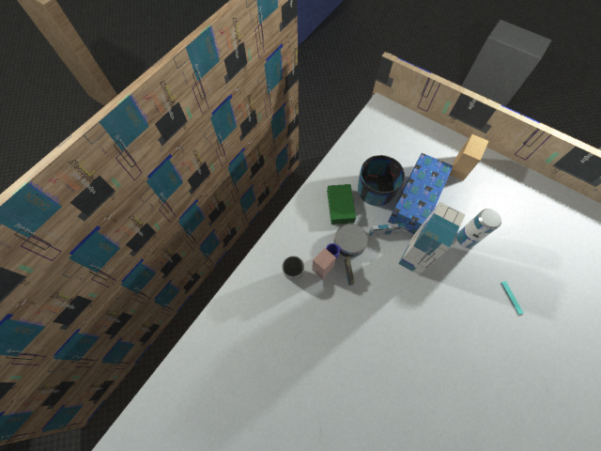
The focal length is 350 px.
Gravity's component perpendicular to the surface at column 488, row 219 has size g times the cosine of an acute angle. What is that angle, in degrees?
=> 1
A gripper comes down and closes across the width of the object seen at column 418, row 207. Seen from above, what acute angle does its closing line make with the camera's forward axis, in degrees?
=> 62
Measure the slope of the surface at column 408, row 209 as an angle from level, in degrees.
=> 0
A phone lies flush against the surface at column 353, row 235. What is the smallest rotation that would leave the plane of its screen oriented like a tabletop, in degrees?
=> 0
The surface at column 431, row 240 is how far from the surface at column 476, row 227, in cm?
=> 18.6
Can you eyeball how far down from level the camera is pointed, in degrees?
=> 66
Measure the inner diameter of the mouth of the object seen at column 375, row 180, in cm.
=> 11.1
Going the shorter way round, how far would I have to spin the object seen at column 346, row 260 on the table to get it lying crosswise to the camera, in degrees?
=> 83
